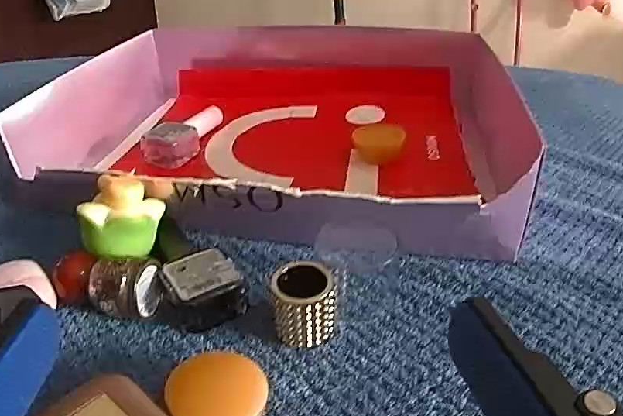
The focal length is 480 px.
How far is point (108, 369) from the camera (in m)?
0.188
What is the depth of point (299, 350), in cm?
19.3
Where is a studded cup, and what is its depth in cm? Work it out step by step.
Location: (303, 304)
Edge pixels: (272, 304), (336, 304)
Apparent size = 336 − 272 = 64 px
Real size ≈ 2.6 cm
Depth = focal length × real size ÷ apparent size = 480 × 2.6 ÷ 64 = 19.5 cm
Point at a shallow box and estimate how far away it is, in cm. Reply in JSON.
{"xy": [515, 125], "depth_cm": 24.5}
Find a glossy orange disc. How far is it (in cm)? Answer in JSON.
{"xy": [217, 396], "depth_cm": 15.7}
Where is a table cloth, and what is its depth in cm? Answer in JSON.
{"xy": [600, 249], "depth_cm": 21.7}
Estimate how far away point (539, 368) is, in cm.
7.2
